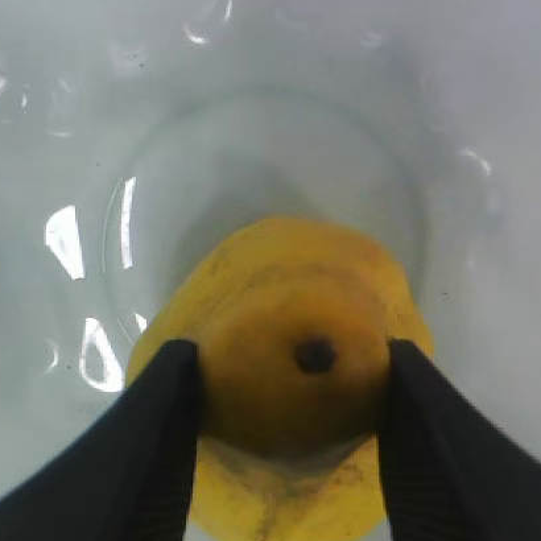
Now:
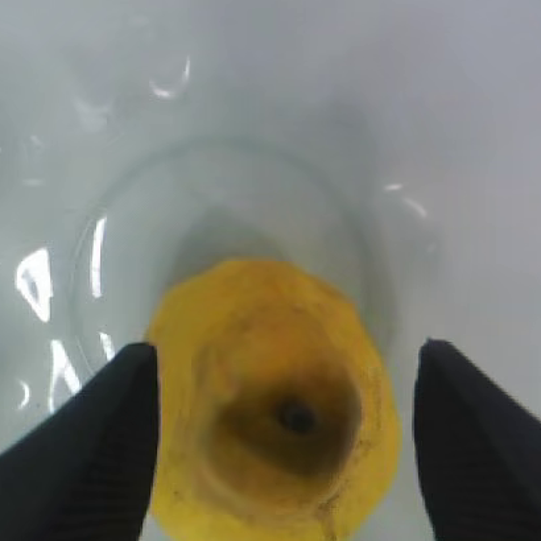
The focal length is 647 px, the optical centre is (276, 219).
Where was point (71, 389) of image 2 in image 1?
[103, 356]
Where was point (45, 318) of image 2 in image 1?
[75, 275]
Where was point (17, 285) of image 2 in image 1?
[47, 241]
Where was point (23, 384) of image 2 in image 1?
[52, 345]
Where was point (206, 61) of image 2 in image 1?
[245, 0]
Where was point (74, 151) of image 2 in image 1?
[104, 99]
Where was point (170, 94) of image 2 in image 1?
[207, 38]
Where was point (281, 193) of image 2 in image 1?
[325, 147]
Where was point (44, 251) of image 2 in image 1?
[72, 208]
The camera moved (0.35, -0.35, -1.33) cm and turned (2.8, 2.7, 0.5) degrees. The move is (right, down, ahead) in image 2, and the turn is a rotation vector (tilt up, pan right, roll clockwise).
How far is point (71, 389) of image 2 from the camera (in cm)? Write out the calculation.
Match in image 1: (103, 356)
Lens distortion: small
Without the rotation = (103, 356) rotated by (-2.8, -2.7, -0.5) degrees = (69, 393)
Shift in y = 393 - 389 = 4 px, too small to triangulate
Estimated depth ≈ 19.1 cm
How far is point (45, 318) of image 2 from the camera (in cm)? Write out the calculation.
Match in image 1: (75, 275)
Lens distortion: small
Without the rotation = (75, 275) rotated by (-2.8, -2.7, -0.5) degrees = (40, 310)
Shift in y = 310 - 318 = -8 px, too small to triangulate
Estimated depth ≈ 18.7 cm
